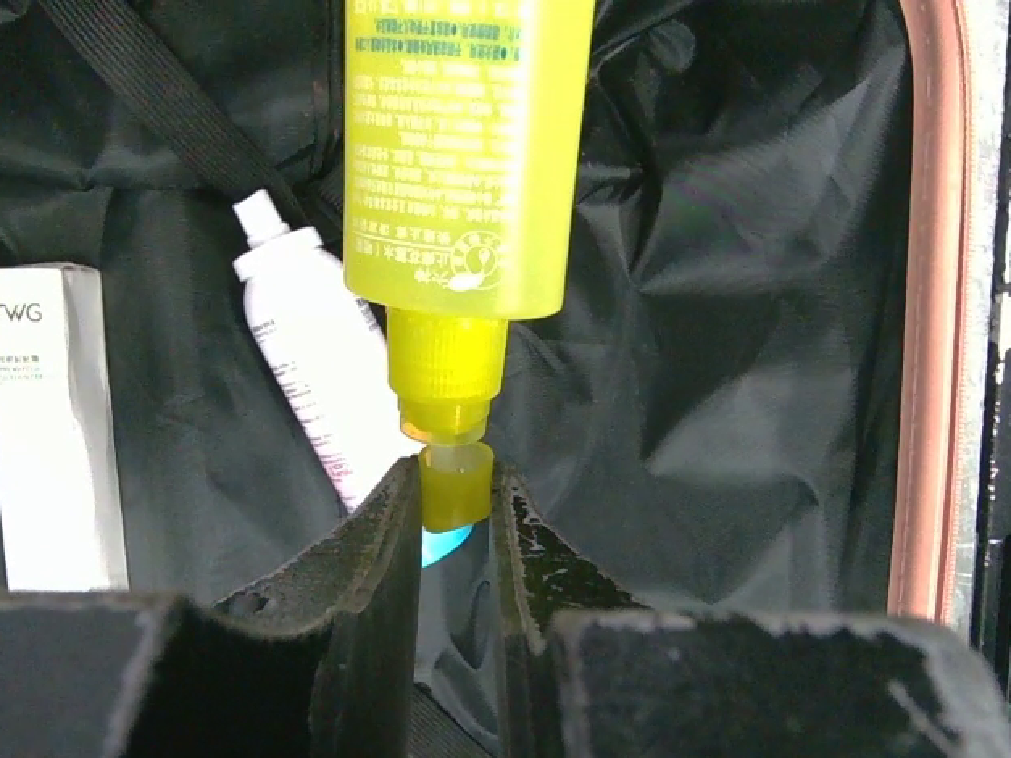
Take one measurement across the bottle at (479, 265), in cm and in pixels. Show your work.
Actual span ~ 4.1 cm
Edges: (345, 265), (565, 265)
Span in pixels = 565 - 345 = 220 px
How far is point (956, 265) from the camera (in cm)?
22.3
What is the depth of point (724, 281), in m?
0.283
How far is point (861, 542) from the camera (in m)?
0.270
